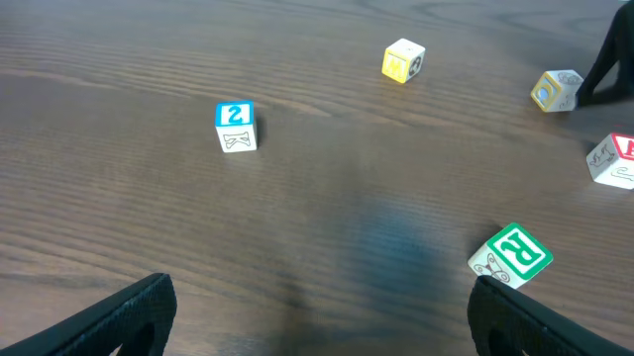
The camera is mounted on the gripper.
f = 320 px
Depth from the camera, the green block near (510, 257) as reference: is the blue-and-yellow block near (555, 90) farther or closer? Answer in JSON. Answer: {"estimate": "farther"}
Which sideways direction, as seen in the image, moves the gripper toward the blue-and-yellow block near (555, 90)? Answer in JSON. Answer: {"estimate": "right"}
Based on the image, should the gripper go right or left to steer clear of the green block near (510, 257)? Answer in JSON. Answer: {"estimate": "left"}
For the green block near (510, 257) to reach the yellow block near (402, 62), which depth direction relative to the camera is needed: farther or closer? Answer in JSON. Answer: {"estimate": "farther"}
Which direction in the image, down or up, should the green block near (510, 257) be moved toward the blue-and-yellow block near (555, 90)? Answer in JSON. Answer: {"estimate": "up"}
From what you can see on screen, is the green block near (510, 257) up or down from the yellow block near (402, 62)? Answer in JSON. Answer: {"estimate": "down"}
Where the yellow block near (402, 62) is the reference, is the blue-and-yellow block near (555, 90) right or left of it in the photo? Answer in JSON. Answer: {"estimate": "right"}
